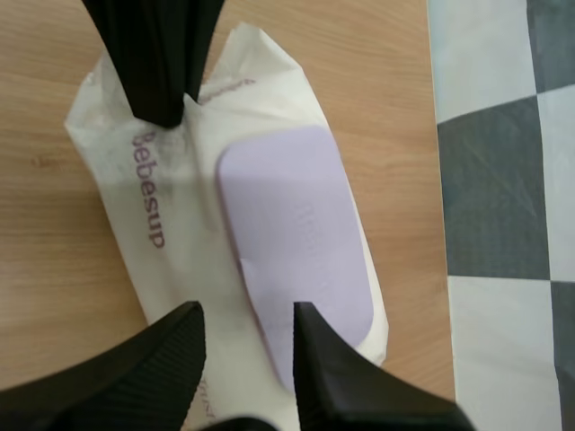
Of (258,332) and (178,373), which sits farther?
(258,332)

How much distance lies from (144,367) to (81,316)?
0.430ft

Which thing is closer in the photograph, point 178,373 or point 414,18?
point 178,373

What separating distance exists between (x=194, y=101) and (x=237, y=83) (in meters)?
0.032

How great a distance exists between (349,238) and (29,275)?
156 mm

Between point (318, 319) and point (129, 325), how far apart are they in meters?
0.135

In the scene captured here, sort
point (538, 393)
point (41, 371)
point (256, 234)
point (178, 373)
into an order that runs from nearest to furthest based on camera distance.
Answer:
point (178, 373) < point (256, 234) < point (41, 371) < point (538, 393)

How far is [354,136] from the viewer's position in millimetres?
287

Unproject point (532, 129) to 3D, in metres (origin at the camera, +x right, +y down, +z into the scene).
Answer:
(0.203, -0.075, 0.288)

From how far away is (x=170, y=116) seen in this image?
5.32 inches

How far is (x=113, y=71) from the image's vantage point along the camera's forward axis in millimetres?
137

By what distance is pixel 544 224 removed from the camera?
0.921ft

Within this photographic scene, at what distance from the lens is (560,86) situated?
271 mm

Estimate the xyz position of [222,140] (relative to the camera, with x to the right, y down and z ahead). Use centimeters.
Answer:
(-2.7, -3.2, 14.2)

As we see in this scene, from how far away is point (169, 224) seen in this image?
0.140 meters

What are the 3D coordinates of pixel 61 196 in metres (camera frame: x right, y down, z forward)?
(-0.116, -0.012, 0.175)

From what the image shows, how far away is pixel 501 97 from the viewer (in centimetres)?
30.4

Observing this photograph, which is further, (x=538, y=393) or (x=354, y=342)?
(x=538, y=393)

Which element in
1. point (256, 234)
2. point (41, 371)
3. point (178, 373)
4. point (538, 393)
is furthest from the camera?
point (538, 393)

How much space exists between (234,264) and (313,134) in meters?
0.074

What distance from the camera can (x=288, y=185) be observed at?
0.510 ft

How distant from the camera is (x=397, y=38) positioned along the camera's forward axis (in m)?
0.327

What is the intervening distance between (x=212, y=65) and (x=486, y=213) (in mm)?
265
